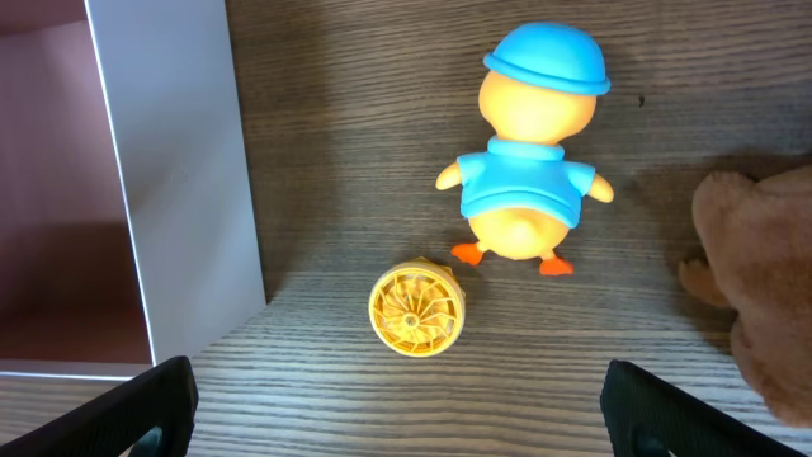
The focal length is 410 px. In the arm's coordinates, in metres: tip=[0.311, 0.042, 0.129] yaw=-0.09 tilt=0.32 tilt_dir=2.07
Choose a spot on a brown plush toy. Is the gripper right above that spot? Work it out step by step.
Brown plush toy: pixel (751, 215)
Spot straight below the gripper: (448, 248)
Error right in the picture ≈ 0.119 m
Error up in the picture ≈ 0.031 m
Picture right, in the arm's axes = (cos(yaw), sin(yaw)) = (cos(-0.09), sin(-0.09)) = (0.996, -0.090)
Picture up, in the arm's axes = (-sin(yaw), cos(yaw)) = (0.090, 0.996)
Move = error right × picture right + error up × picture up = 0.119 × (0.996, -0.090) + 0.031 × (0.090, 0.996) = (0.121, 0.020) m
Target = tip + move = (0.311, 0.042) + (0.121, 0.020) = (0.432, 0.062) m
Length of the move = √(0.121² + 0.020²) = 0.123 m
Lined up (within 0.02 m)? 0.123 ≥ 0.02, so no
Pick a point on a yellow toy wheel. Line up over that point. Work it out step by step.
Yellow toy wheel: pixel (419, 297)
Spot straight below the gripper: (448, 248)
Error right in the picture ≈ -0.013 m
Error up in the picture ≈ -0.022 m
Picture right, in the arm's axes = (cos(yaw), sin(yaw)) = (cos(-0.09), sin(-0.09)) = (0.996, -0.090)
Picture up, in the arm's axes = (-sin(yaw), cos(yaw)) = (0.090, 0.996)
Move = error right × picture right + error up × picture up = -0.013 × (0.996, -0.090) + (-0.022) × (0.090, 0.996) = (-0.015, -0.021) m
Target = tip + move = (0.311, 0.042) + (-0.015, -0.021) = (0.296, 0.021) m
Length of the move = √((-0.015)² + (-0.021)²) = 0.026 m
Lined up before moving (within 0.02 m)? 0.026 ≥ 0.02, so no
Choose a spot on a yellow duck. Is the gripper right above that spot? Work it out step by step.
Yellow duck: pixel (525, 188)
Spot straight below the gripper: (448, 248)
Error right in the picture ≈ 0.036 m
Error up in the picture ≈ 0.038 m
Picture right, in the arm's axes = (cos(yaw), sin(yaw)) = (cos(-0.09), sin(-0.09)) = (0.996, -0.090)
Picture up, in the arm's axes = (-sin(yaw), cos(yaw)) = (0.090, 0.996)
Move = error right × picture right + error up × picture up = 0.036 × (0.996, -0.090) + 0.038 × (0.090, 0.996) = (0.039, 0.035) m
Target = tip + move = (0.311, 0.042) + (0.039, 0.035) = (0.350, 0.077) m
Length of the move = √(0.039² + 0.035²) = 0.052 m
Lined up (within 0.02 m)? 0.052 ≥ 0.02, so no
